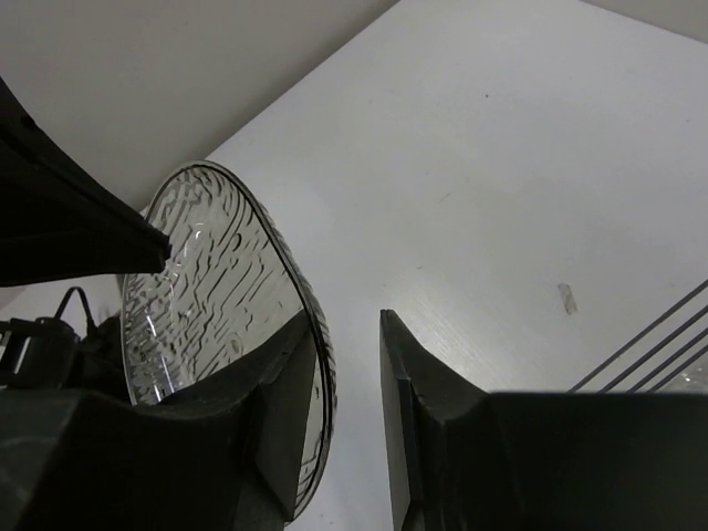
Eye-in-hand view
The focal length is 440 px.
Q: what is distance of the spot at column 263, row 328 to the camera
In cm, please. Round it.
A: around 19 cm
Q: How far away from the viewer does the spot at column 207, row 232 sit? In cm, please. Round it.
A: around 20 cm
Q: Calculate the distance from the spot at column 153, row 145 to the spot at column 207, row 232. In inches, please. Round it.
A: around 22 in
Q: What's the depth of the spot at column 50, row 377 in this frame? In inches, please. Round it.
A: around 17 in
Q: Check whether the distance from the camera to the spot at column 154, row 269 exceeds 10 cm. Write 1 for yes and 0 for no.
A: 1
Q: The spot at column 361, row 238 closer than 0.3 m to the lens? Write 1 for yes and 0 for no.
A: 0
